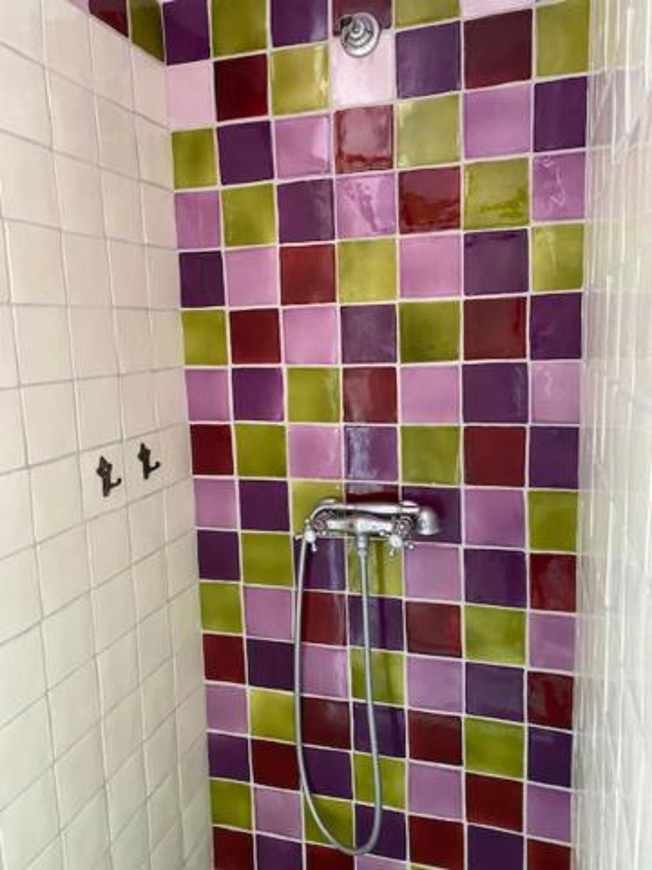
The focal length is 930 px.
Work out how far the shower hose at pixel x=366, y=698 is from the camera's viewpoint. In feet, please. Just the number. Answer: 6.2
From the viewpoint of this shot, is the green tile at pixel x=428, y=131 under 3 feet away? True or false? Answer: false
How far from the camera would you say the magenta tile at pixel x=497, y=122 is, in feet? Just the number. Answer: 5.5
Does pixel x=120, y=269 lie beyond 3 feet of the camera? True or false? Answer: true
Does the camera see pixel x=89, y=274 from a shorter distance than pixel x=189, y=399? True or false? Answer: true
